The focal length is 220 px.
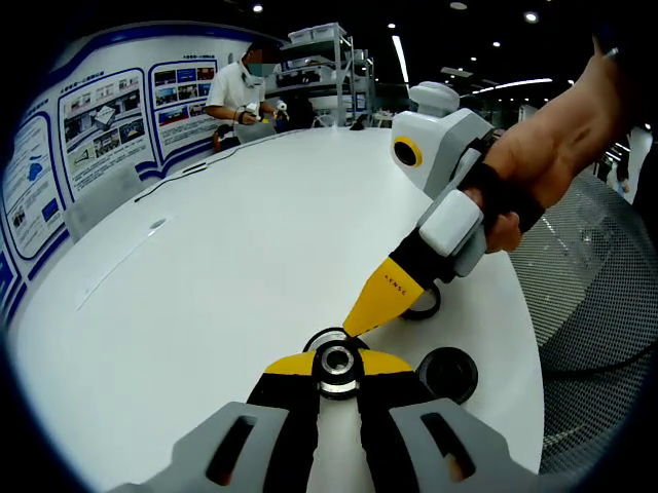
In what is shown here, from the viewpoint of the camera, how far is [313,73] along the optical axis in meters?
1.779

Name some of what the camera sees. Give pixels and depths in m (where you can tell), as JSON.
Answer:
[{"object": "wheel", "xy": [338, 362], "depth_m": 0.125}, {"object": "rubber ring", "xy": [321, 333]}]

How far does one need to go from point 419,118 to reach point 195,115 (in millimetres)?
2655

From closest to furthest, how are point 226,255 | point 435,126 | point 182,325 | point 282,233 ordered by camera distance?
1. point 435,126
2. point 182,325
3. point 226,255
4. point 282,233

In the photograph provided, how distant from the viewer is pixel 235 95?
1.055 metres

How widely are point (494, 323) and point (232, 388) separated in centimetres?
21.4

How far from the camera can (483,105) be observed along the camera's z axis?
3.319 meters

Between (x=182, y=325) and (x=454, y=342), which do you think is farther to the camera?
(x=182, y=325)

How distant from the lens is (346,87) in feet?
7.441

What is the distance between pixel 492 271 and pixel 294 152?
72.7 centimetres

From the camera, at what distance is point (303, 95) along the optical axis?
2.211m

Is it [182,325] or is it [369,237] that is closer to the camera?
[182,325]

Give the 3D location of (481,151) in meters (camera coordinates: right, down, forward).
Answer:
(0.097, -0.066, 0.108)

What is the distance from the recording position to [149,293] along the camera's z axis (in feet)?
0.627

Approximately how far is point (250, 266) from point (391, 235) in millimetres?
167

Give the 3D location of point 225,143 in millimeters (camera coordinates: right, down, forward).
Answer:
(-783, -784, 1284)

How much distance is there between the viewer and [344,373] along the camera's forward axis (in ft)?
0.368

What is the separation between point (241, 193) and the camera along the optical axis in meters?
0.414
